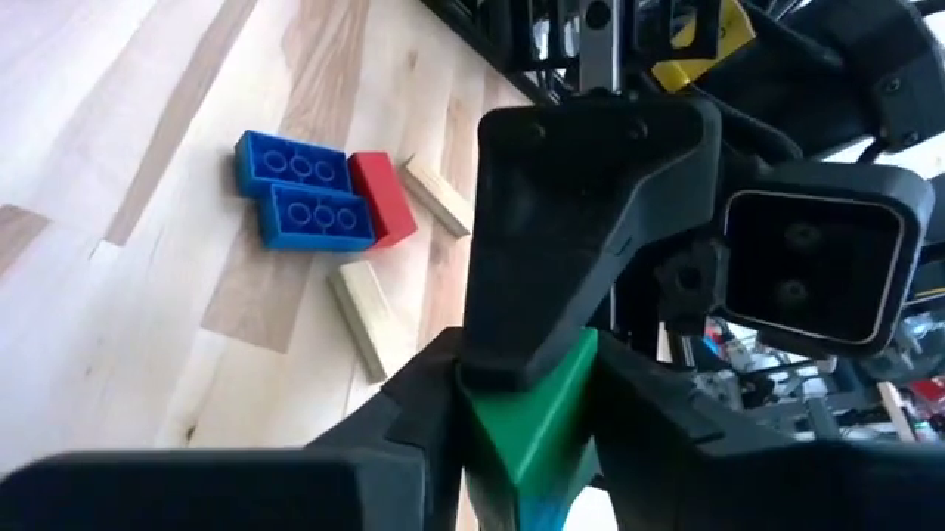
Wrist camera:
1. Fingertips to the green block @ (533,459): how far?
4.1 cm
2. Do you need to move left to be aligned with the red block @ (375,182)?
Yes
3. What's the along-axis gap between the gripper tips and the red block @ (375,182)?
22.3 cm
